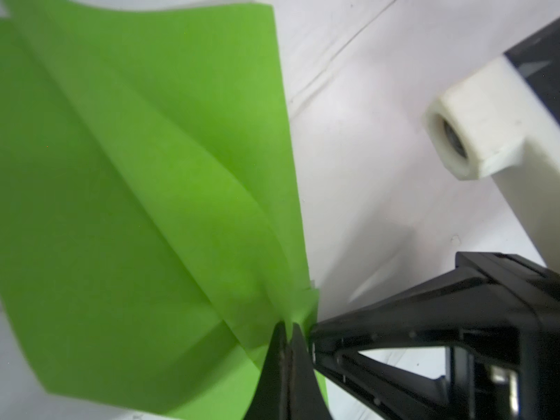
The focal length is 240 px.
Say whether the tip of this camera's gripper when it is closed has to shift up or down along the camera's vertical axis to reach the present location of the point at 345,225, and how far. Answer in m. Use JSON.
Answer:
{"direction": "up", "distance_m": 0.042}

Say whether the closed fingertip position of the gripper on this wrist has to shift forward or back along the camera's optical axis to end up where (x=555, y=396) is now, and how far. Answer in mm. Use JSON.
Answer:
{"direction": "back", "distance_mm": 29}

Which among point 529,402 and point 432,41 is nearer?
point 529,402

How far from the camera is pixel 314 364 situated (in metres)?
0.111

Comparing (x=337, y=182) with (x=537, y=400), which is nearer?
(x=537, y=400)

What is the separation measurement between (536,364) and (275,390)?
0.076 metres

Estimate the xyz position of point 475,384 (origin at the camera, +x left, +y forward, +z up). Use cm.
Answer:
(-6.9, 8.1, -5.7)

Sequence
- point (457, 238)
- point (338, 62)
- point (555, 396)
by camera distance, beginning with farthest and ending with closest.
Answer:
point (457, 238) > point (338, 62) > point (555, 396)

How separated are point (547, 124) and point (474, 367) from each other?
7.7 centimetres

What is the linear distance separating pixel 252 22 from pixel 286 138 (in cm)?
4.0

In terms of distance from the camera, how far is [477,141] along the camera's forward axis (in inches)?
2.68

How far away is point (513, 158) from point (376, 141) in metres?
0.053

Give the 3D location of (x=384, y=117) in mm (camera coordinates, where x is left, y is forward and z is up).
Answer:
(-52, 114, 43)

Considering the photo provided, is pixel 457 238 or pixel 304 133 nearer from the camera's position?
pixel 304 133

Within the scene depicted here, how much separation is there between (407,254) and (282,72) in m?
0.113

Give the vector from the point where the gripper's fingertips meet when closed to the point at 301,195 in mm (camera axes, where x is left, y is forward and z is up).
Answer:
(-7, 9, 55)

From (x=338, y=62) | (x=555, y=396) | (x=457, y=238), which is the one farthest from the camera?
(x=457, y=238)

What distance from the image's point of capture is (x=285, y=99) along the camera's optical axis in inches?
3.75

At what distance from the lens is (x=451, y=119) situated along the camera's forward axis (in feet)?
0.233

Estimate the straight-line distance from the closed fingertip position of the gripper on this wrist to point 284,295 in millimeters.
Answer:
16

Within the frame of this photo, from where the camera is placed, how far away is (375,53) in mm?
107

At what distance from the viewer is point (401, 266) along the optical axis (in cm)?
13.5

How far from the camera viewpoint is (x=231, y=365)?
3.79 inches

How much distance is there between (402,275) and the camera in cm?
13.6

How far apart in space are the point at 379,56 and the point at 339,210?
7.0 centimetres

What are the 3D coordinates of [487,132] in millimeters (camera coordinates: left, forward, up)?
(-62, 68, 22)

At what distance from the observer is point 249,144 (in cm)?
8.4
